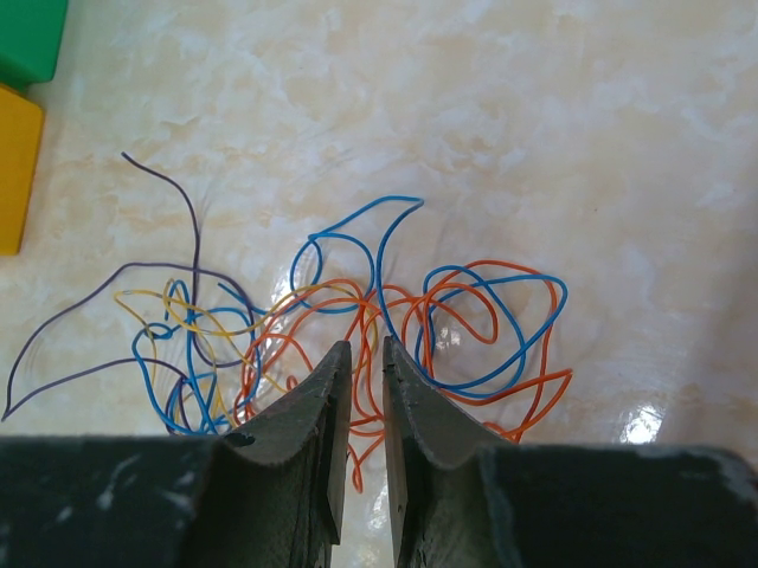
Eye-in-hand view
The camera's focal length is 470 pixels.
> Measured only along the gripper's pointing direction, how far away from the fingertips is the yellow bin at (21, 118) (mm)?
190 mm
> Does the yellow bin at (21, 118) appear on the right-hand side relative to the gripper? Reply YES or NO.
NO
